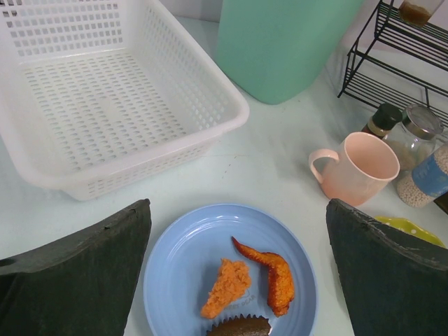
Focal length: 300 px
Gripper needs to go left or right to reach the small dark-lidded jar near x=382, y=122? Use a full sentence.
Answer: Aligning the TCP with the small dark-lidded jar near x=382, y=122 requires a shift to the right.
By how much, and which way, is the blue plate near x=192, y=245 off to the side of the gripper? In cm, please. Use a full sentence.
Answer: Laterally, the blue plate near x=192, y=245 lies away from the gripper tips by 5.8 cm left.
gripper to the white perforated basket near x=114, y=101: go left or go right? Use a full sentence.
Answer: Aligning the TCP with the white perforated basket near x=114, y=101 requires a shift to the left.
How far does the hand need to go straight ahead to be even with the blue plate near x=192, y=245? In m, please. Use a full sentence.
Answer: For the fingertips to be even with the blue plate near x=192, y=245, the arm must advance 0.084 m.
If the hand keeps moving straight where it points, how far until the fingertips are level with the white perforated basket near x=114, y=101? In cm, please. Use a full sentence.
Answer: The remaining forward travel before the fingers are even with the white perforated basket near x=114, y=101 is 30.5 cm.
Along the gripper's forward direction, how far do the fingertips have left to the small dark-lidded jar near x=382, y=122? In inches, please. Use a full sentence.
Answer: To be level with the small dark-lidded jar near x=382, y=122, the gripper must still advance 11.2 in.
